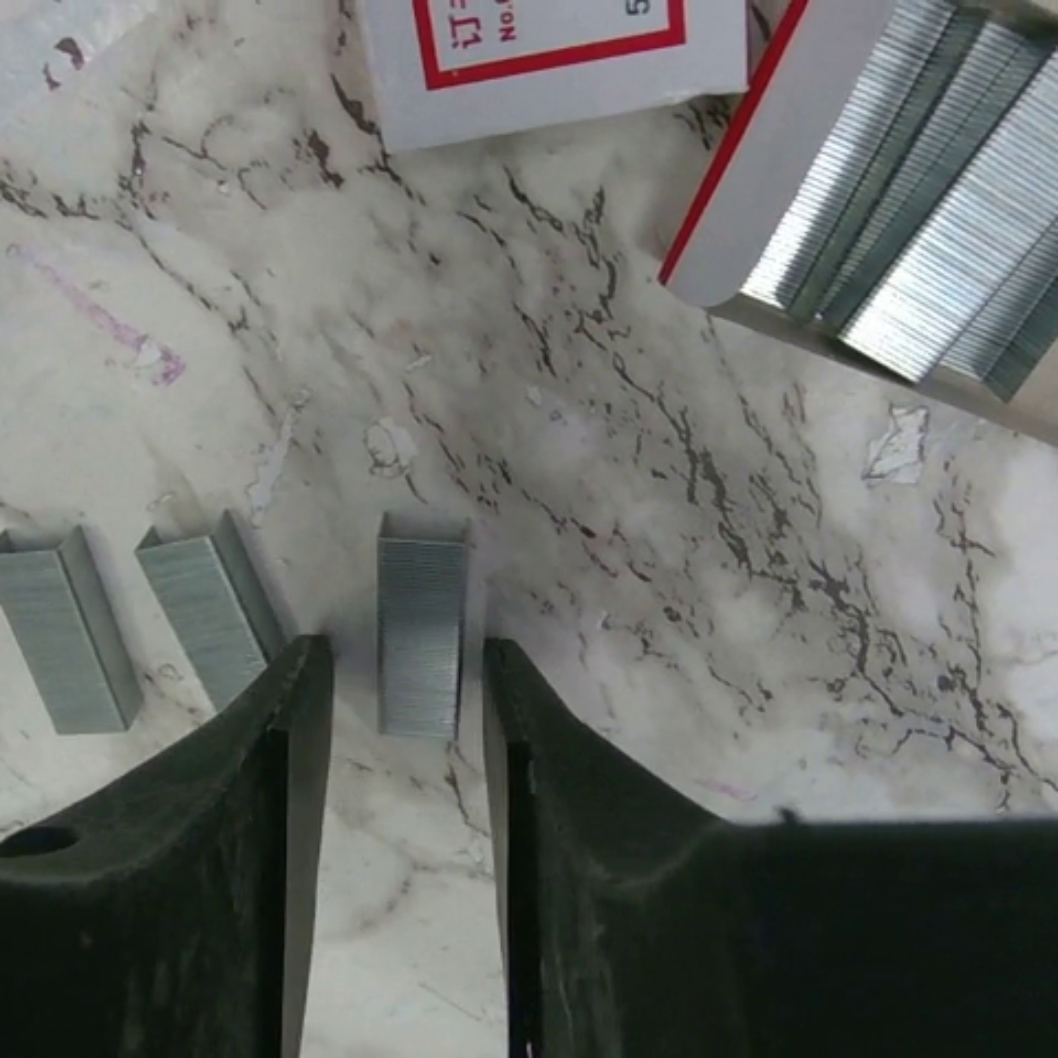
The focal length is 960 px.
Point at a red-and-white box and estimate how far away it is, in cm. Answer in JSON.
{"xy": [490, 67], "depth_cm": 9.8}
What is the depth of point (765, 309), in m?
0.11
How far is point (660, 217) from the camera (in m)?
0.12
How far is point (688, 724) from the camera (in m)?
0.15
